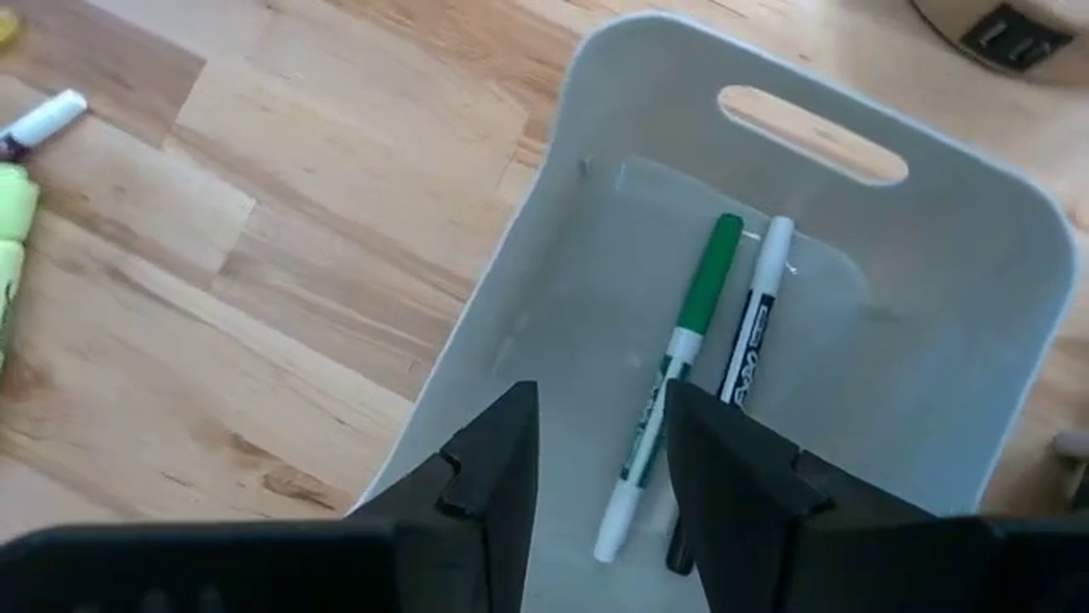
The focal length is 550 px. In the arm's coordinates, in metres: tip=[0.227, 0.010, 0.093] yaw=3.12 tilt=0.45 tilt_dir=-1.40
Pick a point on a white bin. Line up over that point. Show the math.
White bin: at (928, 283)
Spot straight below the gripper: (607, 378)
Gap right in the image ≈ 0.110 m
Gap up in the image ≈ 0.033 m
Image right, in the arm's axes = (cos(yaw), sin(yaw)) = (cos(3.12), sin(3.12)) = (-1.000, 0.022)
Image up, in the arm's axes = (-sin(yaw), cos(yaw)) = (-0.022, -1.000)
Move = gap right × image right + gap up × image up = 0.110 × (-1.000, 0.022) + 0.033 × (-0.022, -1.000) = (-0.111, -0.031) m
New position = tip + move = (0.227, 0.010) + (-0.111, -0.031) = (0.116, -0.021) m
Distance to move = √((-0.111)² + (-0.031)²) = 0.115 m
Lined up already (within 0.02 m)? 0.115 ≥ 0.02, so no
